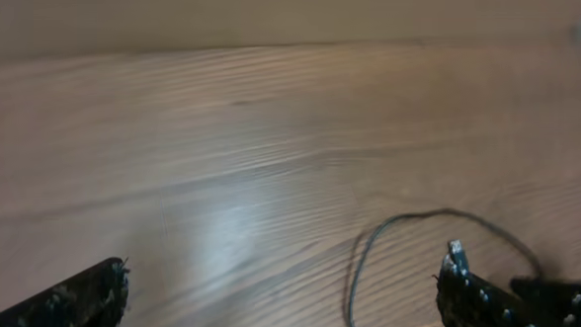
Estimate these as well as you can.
The distance from the camera to point [354, 115] minus the distance to point [46, 232] comes out to 14.0 cm.
The camera is separated from point [466, 186] by 44.8 cm.
In this image, the depth of point [105, 80] is roughly 34.6 cm.
Of point [301, 93] and point [547, 321], the one nearer the lens is point [547, 321].
The distance of point [354, 115] from point [46, 232] is about 36.1 cm.
